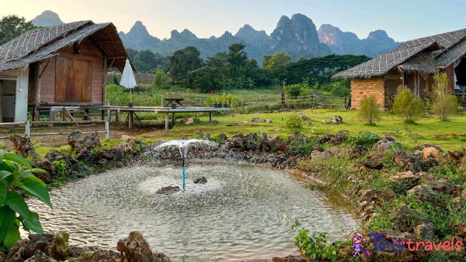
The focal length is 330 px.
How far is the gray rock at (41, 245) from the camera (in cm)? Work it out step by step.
Endpoints: (25, 247), (53, 235)
True span ≈ 25.3 cm
Span in pixels = √((53 − 25)² + (247 − 235)²) = 30 px
Distance = focal length × true span ÷ span in pixels = 330 × 25.3 ÷ 30 = 278.3 cm
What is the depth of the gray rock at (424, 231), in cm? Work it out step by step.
Endpoints: (414, 230), (433, 230)
True span ≈ 19.6 cm
Span in pixels = 433 − 414 = 19 px
Distance = focal length × true span ÷ span in pixels = 330 × 19.6 ÷ 19 = 340.4 cm
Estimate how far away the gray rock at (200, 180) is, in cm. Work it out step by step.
Endpoints: (193, 182), (206, 178)
True span ≈ 26.1 cm
Span in pixels = √((206 − 193)² + (182 − 178)²) = 14 px
Distance = focal length × true span ÷ span in pixels = 330 × 26.1 ÷ 14 = 615.2 cm
